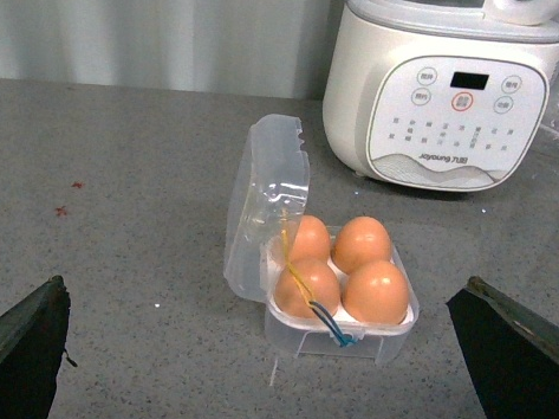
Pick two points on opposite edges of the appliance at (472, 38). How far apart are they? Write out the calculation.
Actual span ≈ 19.5 cm
Opposite edges: (346, 7), (558, 60)
Span in pixels = √((558 − 346)² + (60 − 7)²) = 219 px
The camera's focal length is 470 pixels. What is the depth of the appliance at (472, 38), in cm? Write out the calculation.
Distance = focal length × actual span / span in pixels = 470 × 19.5 / 219 = 41.8 cm
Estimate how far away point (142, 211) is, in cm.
44.7
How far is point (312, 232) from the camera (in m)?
0.334
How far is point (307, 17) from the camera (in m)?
0.655
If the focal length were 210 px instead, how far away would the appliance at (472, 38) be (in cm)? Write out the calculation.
Distance = focal length × actual span / span in pixels = 210 × 19.5 / 219 = 18.7 cm
